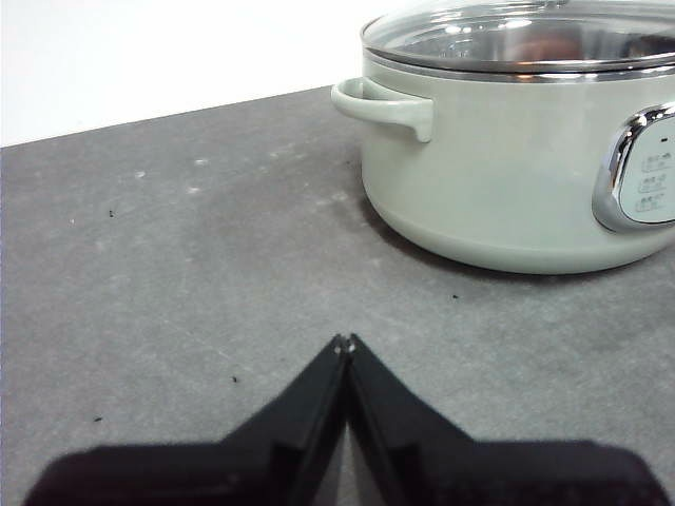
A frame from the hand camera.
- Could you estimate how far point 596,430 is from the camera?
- roughly 22.7 cm
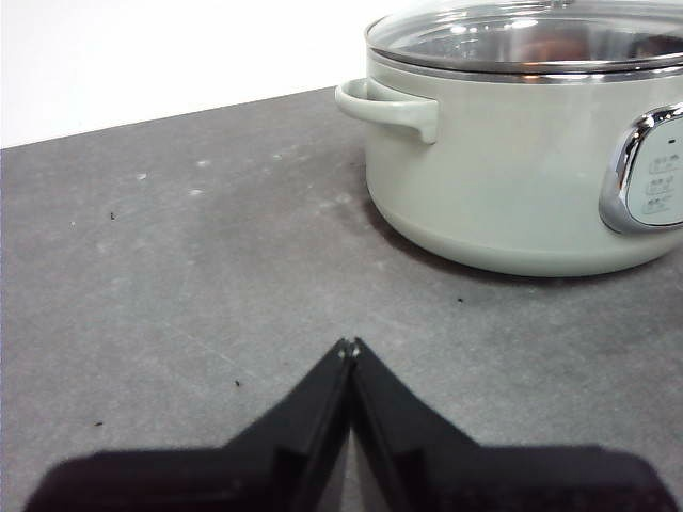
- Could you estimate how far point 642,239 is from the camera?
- roughly 27.9 cm
